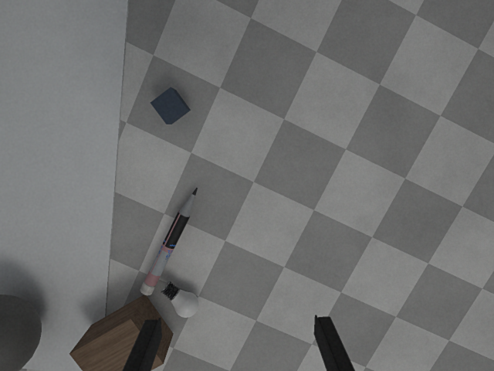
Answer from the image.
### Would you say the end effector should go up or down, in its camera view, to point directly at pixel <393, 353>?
Nudge it down.

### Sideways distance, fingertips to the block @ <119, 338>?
Approximately 3.7 in left.

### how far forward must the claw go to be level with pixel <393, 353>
Pixel <393, 353> is 5.2 in ahead.

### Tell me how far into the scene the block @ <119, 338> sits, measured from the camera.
10.0 in.

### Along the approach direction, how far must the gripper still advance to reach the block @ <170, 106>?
Approx. 4.9 in.

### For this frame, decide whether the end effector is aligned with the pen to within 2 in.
no

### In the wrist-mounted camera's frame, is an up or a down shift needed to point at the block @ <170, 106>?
The gripper should go up.

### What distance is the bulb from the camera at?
Roughly 10.8 in.

